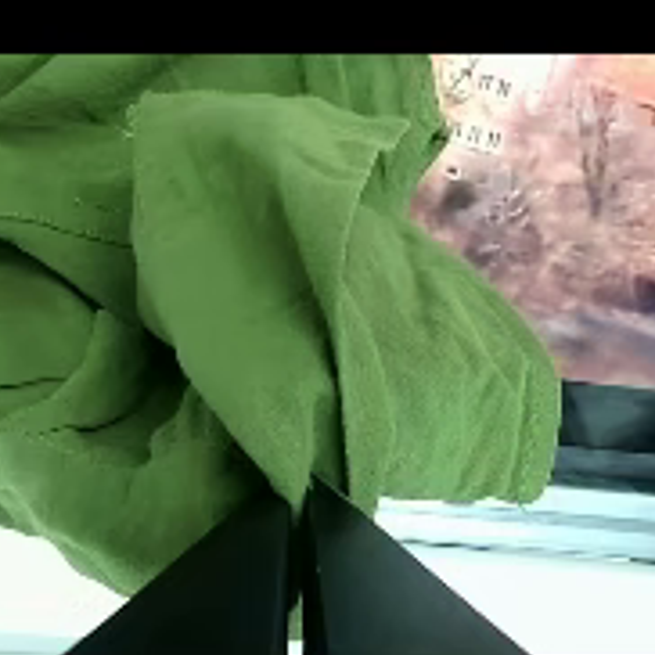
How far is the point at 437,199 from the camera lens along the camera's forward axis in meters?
0.420

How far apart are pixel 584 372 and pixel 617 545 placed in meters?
0.106

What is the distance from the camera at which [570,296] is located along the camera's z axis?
17.19 inches

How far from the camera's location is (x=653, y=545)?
471 millimetres

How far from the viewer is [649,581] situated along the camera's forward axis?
1.555 feet

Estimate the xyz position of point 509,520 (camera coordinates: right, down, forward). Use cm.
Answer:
(10.2, 10.8, 45.8)

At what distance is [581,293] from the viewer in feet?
1.434

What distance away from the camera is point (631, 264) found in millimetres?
437

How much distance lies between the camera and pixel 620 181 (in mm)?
428

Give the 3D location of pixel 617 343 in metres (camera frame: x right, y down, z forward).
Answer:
(0.153, 0.009, 0.445)

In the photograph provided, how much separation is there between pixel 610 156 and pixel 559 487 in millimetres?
176

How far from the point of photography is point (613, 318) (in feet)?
1.450

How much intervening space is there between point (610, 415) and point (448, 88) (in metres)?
0.194

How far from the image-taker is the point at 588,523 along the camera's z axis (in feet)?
1.525

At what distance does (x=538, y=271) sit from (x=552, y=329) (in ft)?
0.104

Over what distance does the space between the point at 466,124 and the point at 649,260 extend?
0.120 metres

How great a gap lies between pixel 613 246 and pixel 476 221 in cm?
7.3

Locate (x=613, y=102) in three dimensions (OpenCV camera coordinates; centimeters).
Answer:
(13.9, -10.9, 42.1)
